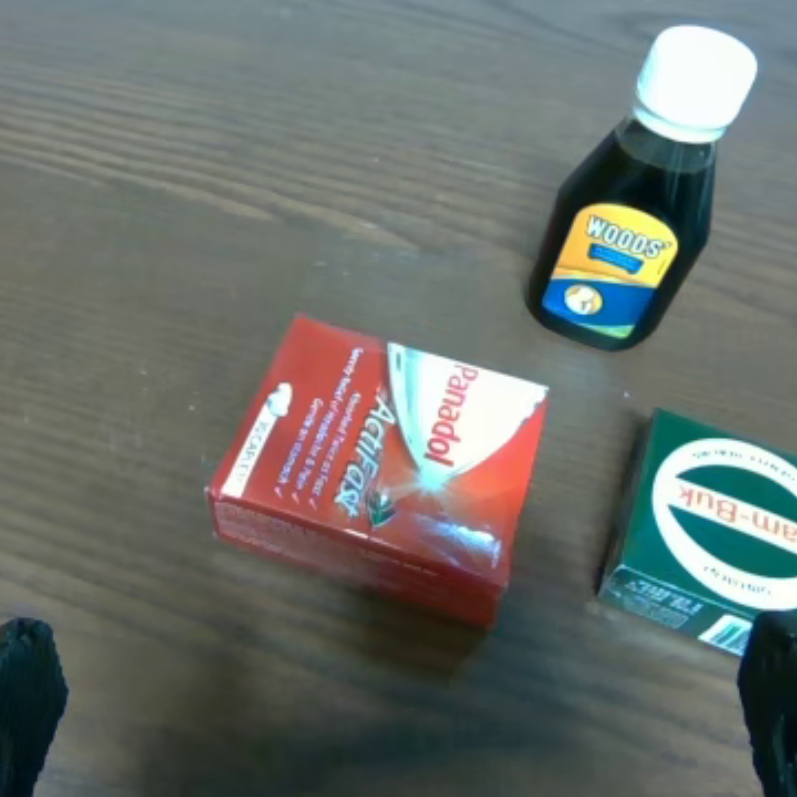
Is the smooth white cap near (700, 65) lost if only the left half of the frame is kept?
Yes.
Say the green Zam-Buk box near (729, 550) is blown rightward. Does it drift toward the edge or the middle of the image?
The edge.
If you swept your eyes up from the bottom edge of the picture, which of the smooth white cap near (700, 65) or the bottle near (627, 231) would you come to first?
The bottle.
